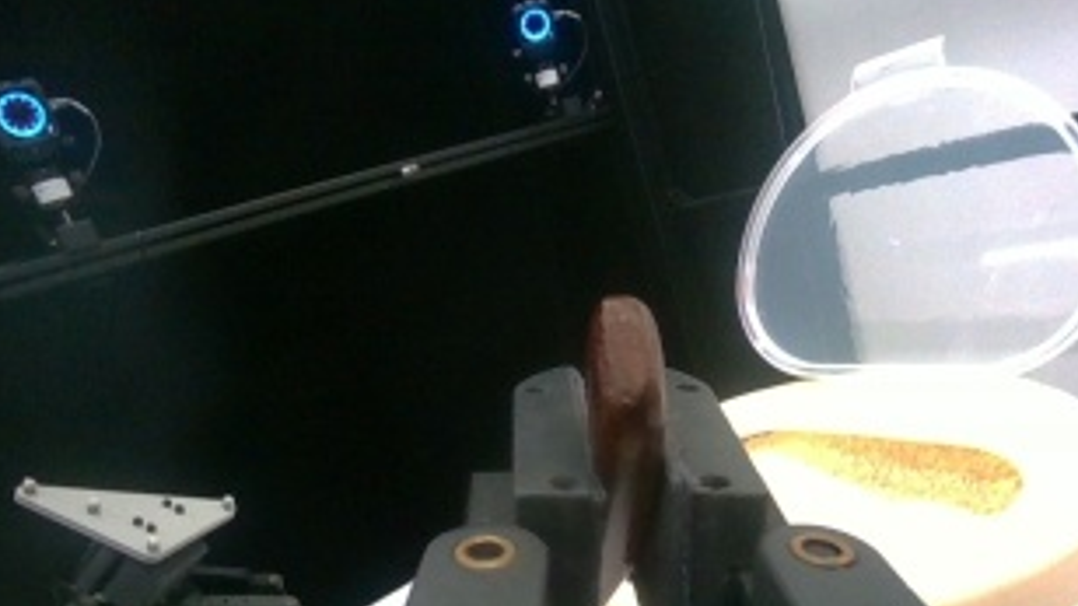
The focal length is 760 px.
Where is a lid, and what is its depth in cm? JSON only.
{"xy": [929, 257], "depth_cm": 31.6}
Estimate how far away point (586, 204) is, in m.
1.556
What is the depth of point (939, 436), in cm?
29.6
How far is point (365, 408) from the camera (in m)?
1.307
